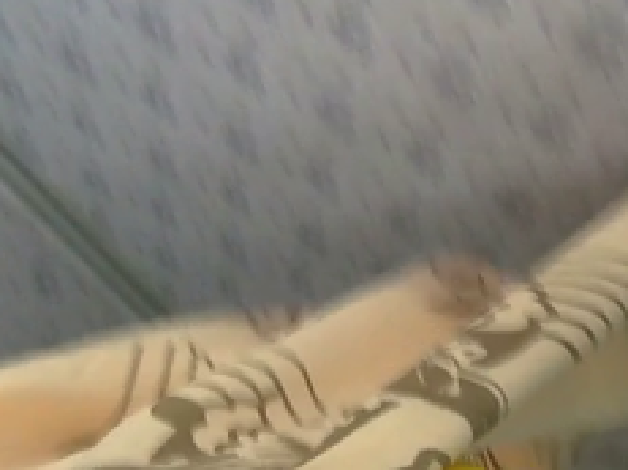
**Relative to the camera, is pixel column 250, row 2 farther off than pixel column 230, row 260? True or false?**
false

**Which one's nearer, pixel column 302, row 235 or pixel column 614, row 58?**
pixel column 614, row 58

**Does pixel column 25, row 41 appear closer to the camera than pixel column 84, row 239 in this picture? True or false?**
true

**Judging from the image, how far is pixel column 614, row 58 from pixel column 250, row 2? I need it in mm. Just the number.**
282

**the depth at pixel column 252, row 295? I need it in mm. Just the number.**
893

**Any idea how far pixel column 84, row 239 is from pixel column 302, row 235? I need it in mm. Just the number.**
308

